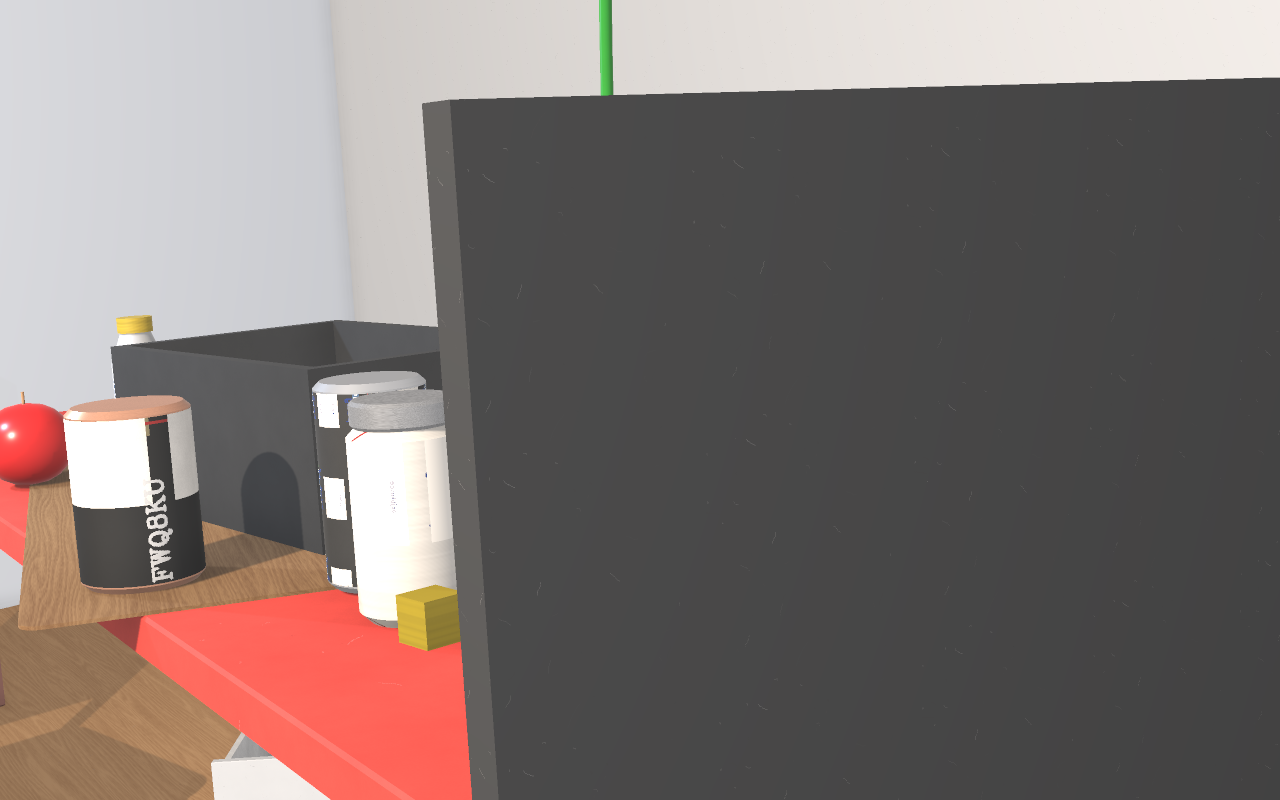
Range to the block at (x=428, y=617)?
82.3 cm, roughly.

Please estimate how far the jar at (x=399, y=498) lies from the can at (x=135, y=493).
roughly 19.9 cm

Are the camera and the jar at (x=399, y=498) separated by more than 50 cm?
Yep

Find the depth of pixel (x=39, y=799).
That's 290.4 cm.

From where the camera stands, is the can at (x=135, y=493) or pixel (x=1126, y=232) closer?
That would be pixel (x=1126, y=232).

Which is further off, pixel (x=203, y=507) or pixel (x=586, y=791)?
Pixel (x=203, y=507), I'd say.

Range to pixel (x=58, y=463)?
Its depth is about 134.0 cm.

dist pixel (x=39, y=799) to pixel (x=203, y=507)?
That's roughly 200.7 cm.

